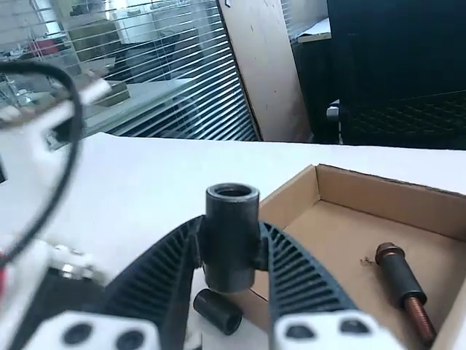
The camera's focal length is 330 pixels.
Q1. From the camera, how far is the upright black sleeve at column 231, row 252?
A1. About 112mm.

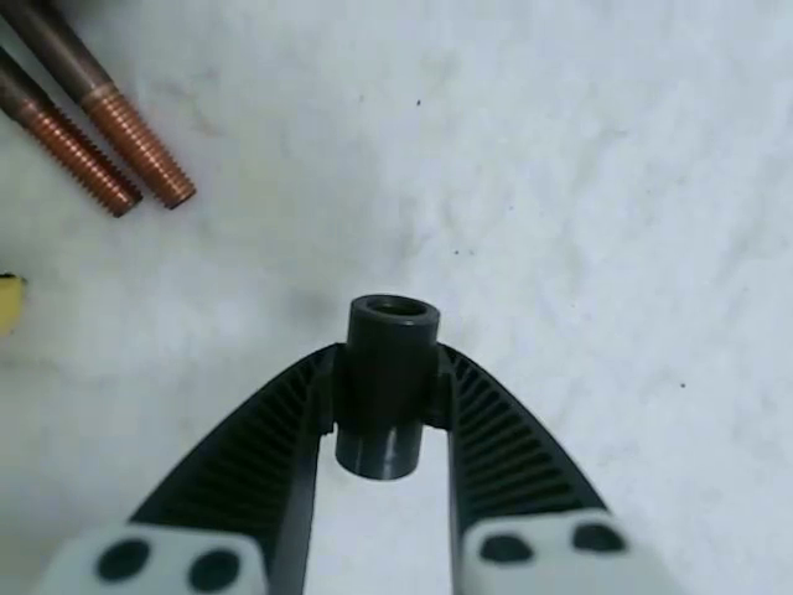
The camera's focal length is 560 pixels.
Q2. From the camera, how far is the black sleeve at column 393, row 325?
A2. About 116mm.

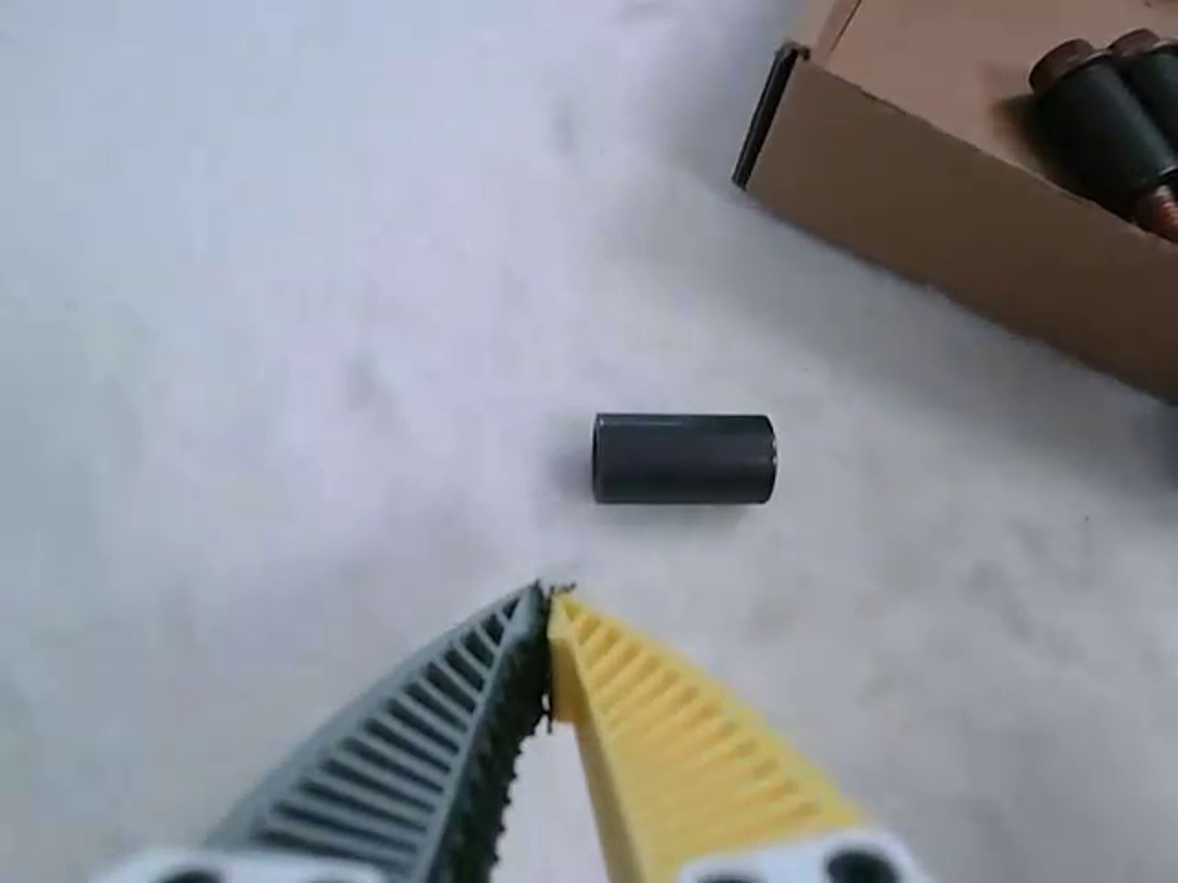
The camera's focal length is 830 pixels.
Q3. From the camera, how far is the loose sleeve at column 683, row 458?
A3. About 156mm.

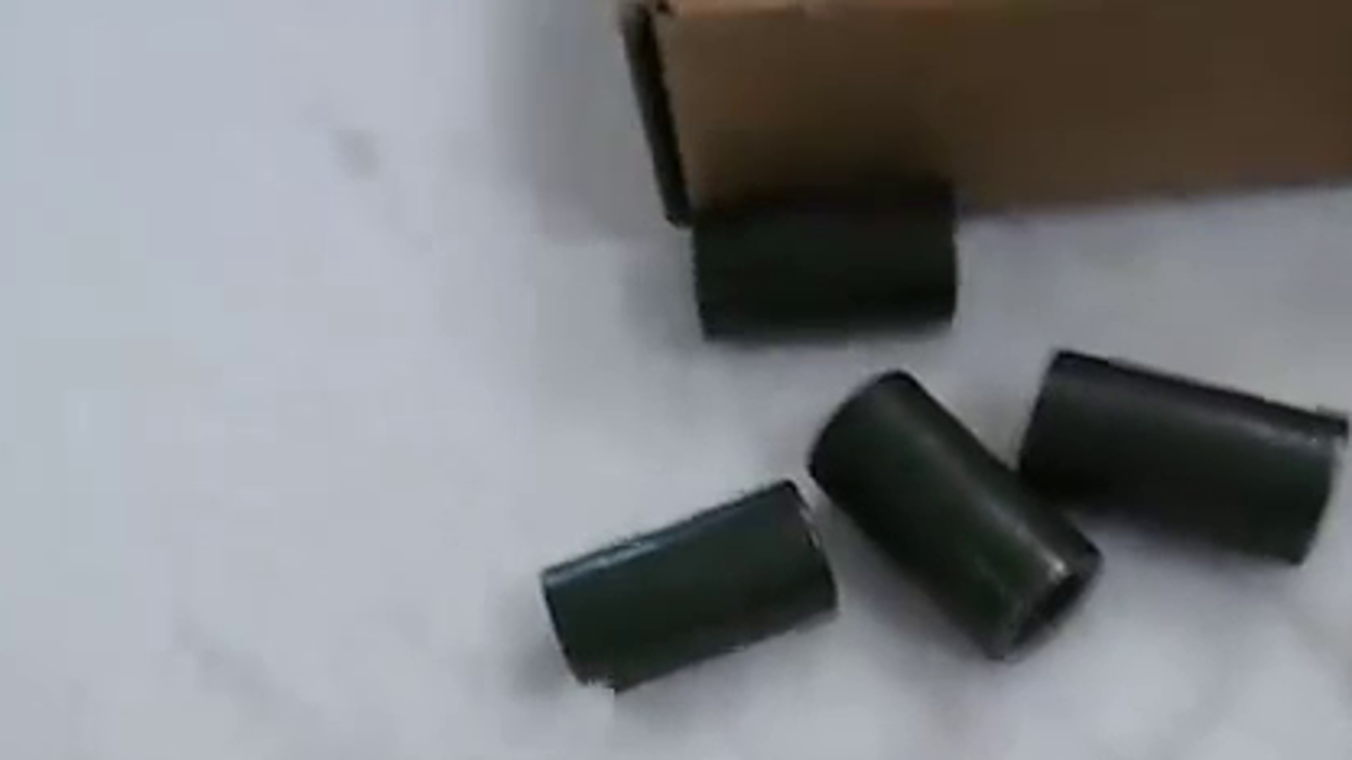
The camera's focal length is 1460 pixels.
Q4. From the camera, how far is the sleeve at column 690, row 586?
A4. About 177mm.

